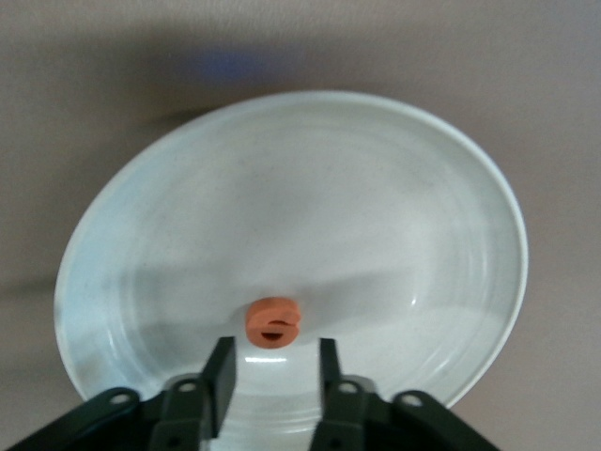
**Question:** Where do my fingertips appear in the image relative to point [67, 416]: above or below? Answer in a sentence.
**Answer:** The fingertips appear above point [67, 416] in the image.

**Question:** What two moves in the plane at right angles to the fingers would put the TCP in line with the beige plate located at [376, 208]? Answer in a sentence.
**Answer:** In the plane perpendicular to the gripper's axis, the tool must move to align with the beige plate located at [376, 208] by 4.3 cm right and 6.8 cm up.

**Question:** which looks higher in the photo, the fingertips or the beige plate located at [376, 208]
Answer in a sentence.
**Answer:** In the photo, the beige plate located at [376, 208] appears higher than the fingertips.

